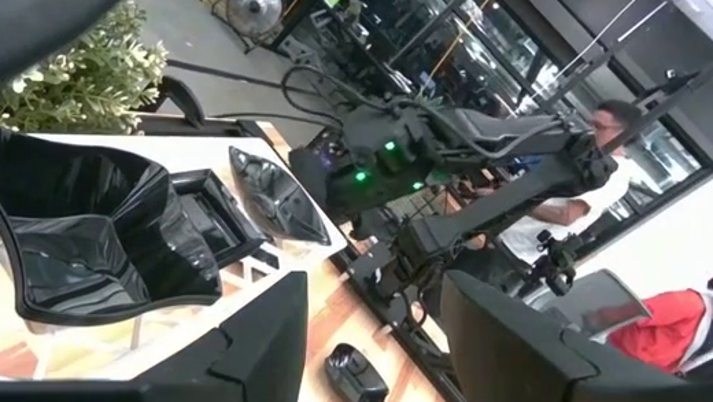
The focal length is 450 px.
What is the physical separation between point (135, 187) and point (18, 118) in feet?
0.378

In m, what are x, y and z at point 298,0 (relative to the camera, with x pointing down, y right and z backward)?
(-1.803, -0.529, -4.038)

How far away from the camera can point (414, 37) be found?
13.255ft

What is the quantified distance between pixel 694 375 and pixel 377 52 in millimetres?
3742

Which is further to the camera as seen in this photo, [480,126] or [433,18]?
[433,18]

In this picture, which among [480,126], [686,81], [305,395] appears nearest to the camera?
[305,395]

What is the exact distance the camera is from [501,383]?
76 millimetres

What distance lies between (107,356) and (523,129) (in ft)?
1.845

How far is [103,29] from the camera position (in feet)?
0.940

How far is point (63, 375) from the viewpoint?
166mm

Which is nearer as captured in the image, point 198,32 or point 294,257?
point 294,257

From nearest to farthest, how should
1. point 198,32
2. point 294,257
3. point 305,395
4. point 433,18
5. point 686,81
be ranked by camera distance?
point 294,257 < point 305,395 < point 686,81 < point 198,32 < point 433,18

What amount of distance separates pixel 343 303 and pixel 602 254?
3.619 metres

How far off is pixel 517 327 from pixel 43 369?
178mm

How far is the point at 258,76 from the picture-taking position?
375.6 cm

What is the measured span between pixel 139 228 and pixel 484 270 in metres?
1.919

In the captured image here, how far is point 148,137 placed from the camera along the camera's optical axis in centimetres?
31.0

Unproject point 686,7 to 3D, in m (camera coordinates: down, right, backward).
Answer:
(-1.434, 2.446, -3.429)

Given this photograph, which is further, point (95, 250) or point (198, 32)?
point (198, 32)

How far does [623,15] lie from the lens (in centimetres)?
360.1

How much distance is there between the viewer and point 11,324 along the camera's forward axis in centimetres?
16.6

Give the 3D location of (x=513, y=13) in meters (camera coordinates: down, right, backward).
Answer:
(-1.588, 1.325, -3.857)

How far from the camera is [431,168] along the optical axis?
21.39 inches
